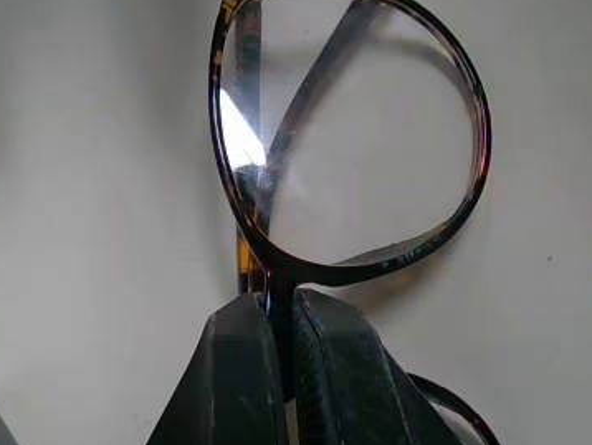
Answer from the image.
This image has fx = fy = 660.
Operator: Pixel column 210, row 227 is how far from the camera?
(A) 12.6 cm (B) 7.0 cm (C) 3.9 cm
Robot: (A)
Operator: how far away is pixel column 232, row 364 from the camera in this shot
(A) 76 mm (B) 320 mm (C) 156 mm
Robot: (A)
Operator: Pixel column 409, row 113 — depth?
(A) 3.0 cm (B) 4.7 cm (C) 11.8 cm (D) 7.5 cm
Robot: (C)
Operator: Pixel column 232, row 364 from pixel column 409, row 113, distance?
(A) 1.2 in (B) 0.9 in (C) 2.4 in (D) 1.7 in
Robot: (C)
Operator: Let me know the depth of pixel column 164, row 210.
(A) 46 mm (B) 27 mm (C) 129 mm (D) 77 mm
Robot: (C)
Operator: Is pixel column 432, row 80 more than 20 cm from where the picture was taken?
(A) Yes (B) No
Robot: (B)
